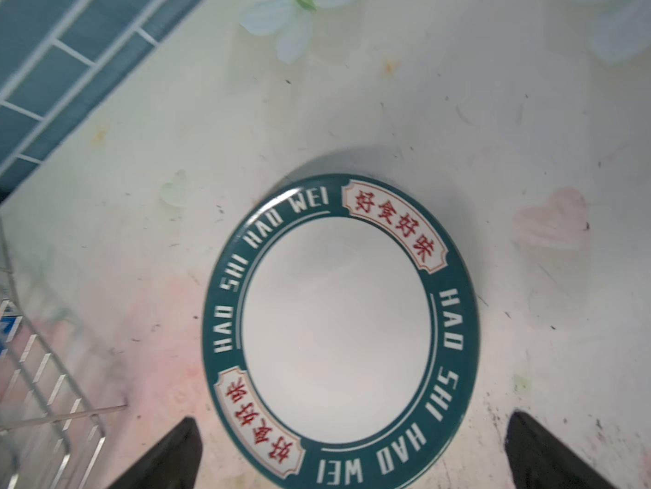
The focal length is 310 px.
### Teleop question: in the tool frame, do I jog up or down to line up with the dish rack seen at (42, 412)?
down

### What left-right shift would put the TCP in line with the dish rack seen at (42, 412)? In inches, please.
11.7 to the left

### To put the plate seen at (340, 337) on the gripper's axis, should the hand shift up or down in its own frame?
down

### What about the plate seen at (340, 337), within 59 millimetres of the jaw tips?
no

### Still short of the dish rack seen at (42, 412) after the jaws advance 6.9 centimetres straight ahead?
yes

